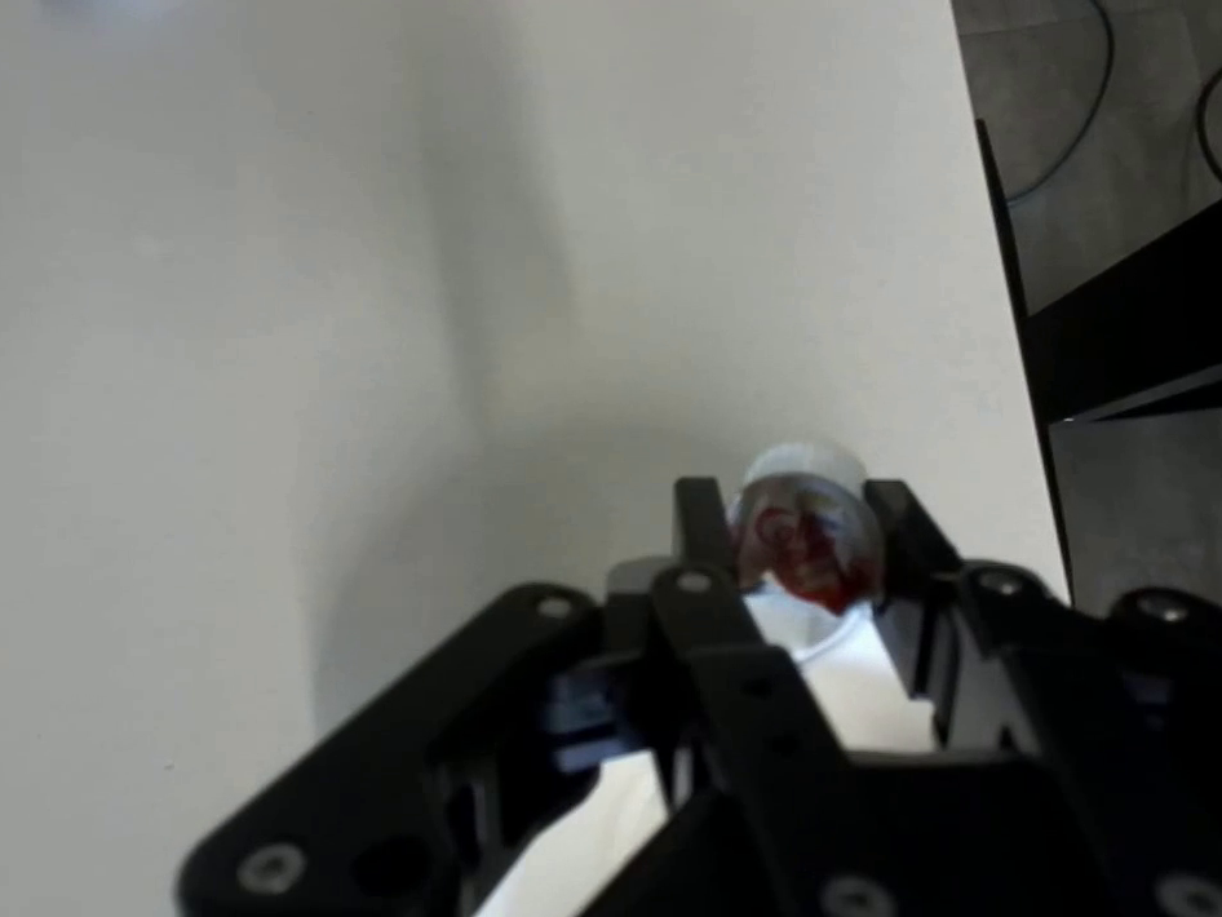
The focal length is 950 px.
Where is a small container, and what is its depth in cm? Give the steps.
Pixel: (806, 534)
Opposite edges: (785, 445), (830, 648)
Size in the image = √((830 - 785)² + (648 - 445)²) = 208 px
Real size ≈ 3.6 cm
Distance = focal length · real size / size in the image = 950 · 3.6 / 208 = 16.4 cm
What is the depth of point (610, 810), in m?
0.256
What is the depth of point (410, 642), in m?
0.260
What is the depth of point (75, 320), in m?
0.268
